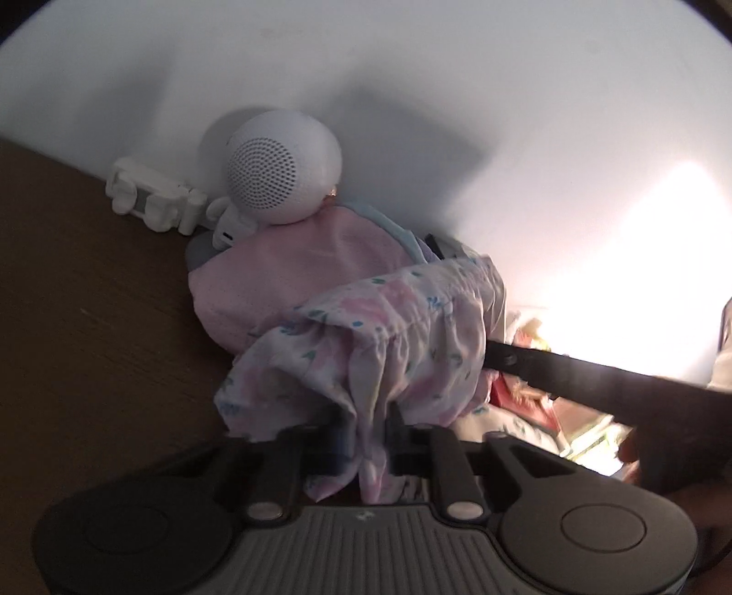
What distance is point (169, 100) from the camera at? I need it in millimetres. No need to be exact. About 217 millimeters.
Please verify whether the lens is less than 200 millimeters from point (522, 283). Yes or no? No
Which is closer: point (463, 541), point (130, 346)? Point (463, 541) is closer.
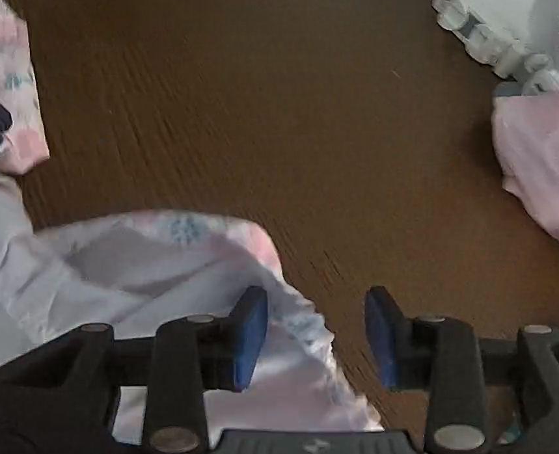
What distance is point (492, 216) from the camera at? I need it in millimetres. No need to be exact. About 276 millimeters.
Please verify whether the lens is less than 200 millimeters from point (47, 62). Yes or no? No
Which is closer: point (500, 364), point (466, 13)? Point (500, 364) is closer.
